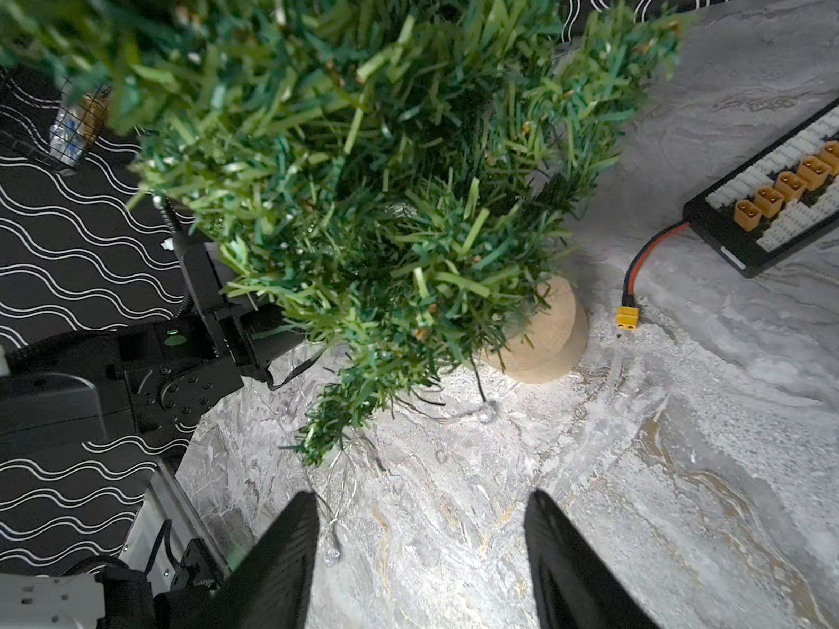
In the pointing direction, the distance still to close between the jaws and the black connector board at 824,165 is 7.5in.
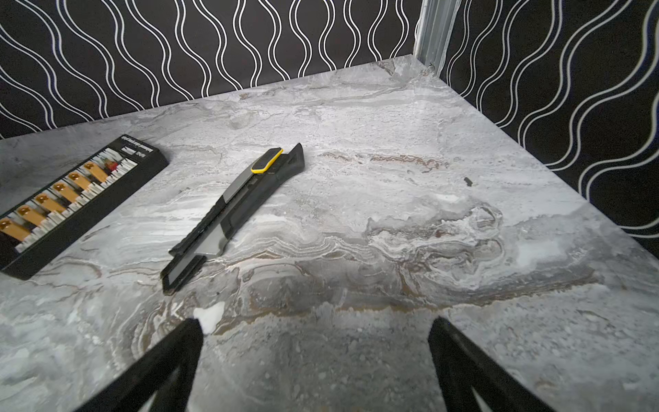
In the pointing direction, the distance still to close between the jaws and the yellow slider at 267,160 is 5.5in.
